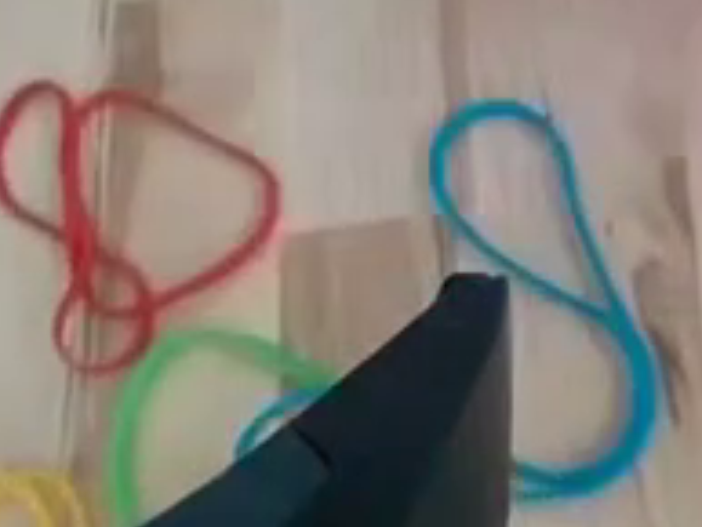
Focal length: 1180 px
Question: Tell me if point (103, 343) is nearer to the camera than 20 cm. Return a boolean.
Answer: false

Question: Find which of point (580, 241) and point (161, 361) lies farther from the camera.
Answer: point (161, 361)

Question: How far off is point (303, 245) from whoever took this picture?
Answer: 25.3 cm

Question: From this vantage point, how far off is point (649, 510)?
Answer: 21.2 cm

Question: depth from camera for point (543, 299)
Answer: 22.8 cm

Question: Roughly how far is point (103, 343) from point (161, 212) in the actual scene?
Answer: 3.0 cm

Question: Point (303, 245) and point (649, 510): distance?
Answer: 8.9 cm

